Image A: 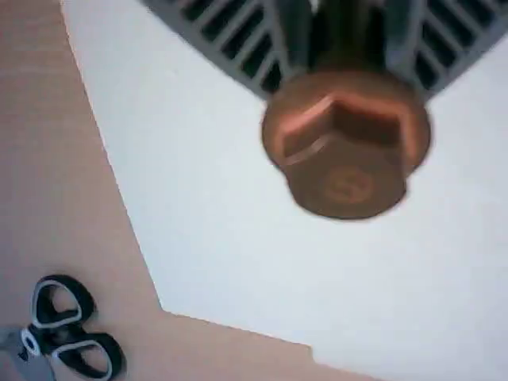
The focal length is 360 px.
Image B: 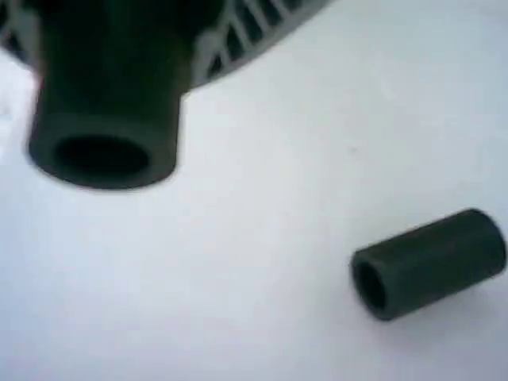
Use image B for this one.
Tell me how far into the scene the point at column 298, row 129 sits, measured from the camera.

~20.6 centimeters

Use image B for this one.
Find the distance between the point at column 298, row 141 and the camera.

~20.9 centimeters

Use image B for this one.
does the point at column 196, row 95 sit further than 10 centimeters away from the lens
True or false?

true

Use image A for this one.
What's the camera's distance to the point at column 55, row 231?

~20.2 centimeters

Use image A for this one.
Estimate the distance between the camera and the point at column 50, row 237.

~19.9 centimeters

